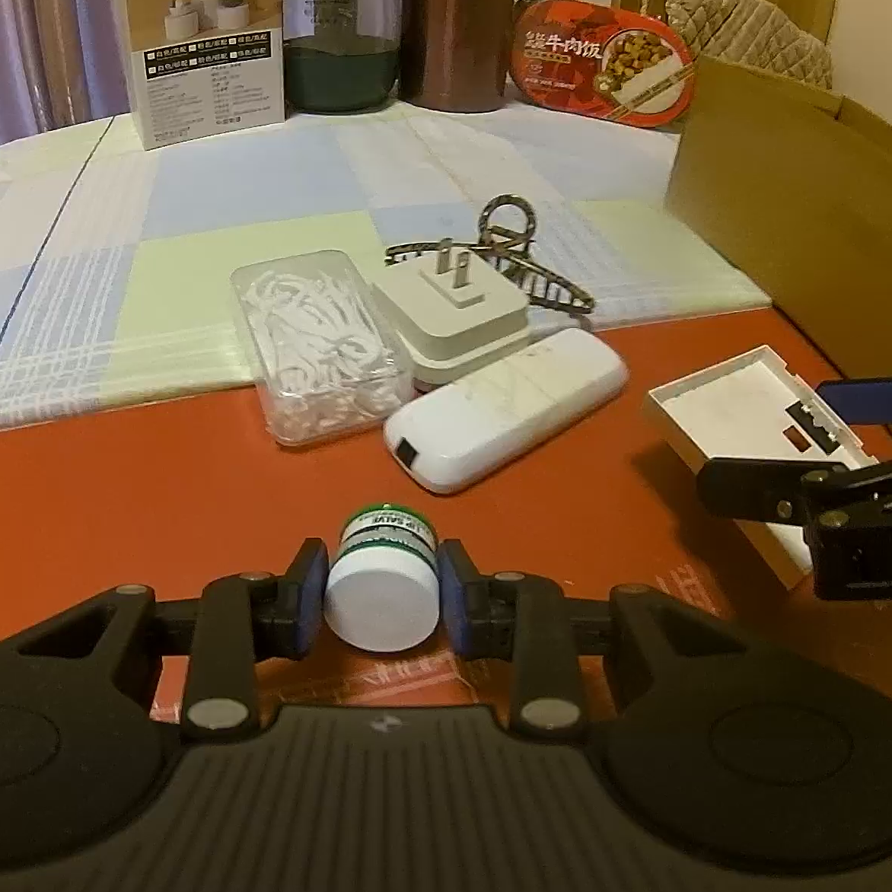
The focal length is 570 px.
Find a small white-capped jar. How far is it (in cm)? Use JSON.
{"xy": [380, 593], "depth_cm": 13.3}
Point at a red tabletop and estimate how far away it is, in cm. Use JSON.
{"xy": [58, 524], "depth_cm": 18.5}
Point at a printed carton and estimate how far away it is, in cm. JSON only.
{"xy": [205, 36], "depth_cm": 37.0}
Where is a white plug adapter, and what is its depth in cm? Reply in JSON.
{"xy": [460, 310], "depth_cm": 23.1}
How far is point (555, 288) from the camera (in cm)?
28.9
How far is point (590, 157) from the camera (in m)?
0.432
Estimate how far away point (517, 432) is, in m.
0.205
